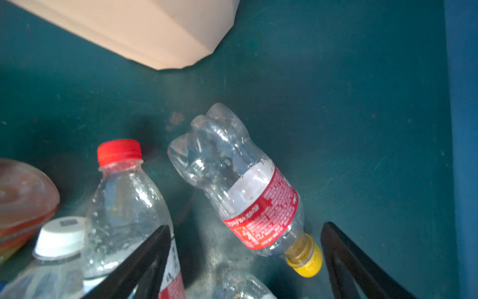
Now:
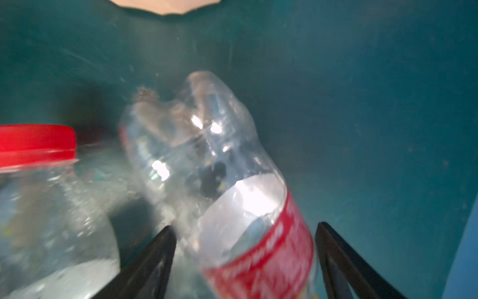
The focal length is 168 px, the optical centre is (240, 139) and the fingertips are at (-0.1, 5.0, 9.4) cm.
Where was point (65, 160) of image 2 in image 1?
[136, 160]
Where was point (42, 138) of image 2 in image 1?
[123, 146]
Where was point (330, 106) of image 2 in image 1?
[300, 99]
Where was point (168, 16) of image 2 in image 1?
[184, 68]
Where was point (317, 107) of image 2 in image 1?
[290, 101]
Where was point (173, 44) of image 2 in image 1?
[189, 83]
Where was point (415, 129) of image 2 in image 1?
[372, 100]
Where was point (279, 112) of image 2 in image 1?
[265, 110]
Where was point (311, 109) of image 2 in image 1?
[286, 103]
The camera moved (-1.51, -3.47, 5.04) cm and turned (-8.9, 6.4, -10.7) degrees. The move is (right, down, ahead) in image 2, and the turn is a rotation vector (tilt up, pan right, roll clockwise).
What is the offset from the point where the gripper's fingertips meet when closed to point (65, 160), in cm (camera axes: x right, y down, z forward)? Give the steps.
In image 1: (136, 160)
Lens distortion: small
Corrected for the turn = (136, 160) rotated by (8.9, -6.4, 10.7) degrees = (108, 111)
Shift in y = 111 - 160 = -49 px
Pixels from centre = 111 - 139 = -28 px
Depth = (focal length * move down - pixels from centre * move ahead) / shift = (168 * (-3.47) - (-28) * 5.04) / (-49) = (-582.96 - (-141.12)) / (-49) = -441.84 / (-49) = 9.0 cm
Right of the camera = (x - centre x) * depth / focal length = (65 - 240) * 9.0 / 168 = -9.4 cm
Down from the camera = (y - centre y) * depth / focal length = (160 - 139) * 9.0 / 168 = 1.1 cm
From the fingertips = (right, down, depth) - fingertips = (-9.4, 1.1, 9.0) - (-0.1, 5.0, 9.4) = (-9.3, -3.9, -0.4) cm
Would closing now pinch that exact spot? no
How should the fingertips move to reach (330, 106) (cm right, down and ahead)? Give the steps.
In image 1: (300, 99)
Lens distortion: small
Corrected for the turn = (300, 99) rotated by (8.9, -6.4, 10.7) degrees = (291, 83)
Shift in x = 291 - 330 = -39 px
Pixels from centre = 291 - 240 = 51 px
Depth = (focal length * move right - pixels from centre * move ahead) / shift = (168 * (-1.51) - 51 * 5.04) / (-39) = (-253.68 - 257.04) / (-39) = -510.72 / (-39) = 13.1 cm
Right of the camera ~ 7.1 cm
Down from the camera ~ -2.4 cm
From the fingertips = (right, down, depth) - fingertips = (7.1, -2.4, 13.1) - (-0.1, 5.0, 9.4) = (7.2, -7.4, 3.7) cm
Would closing now pinch that exact spot? no
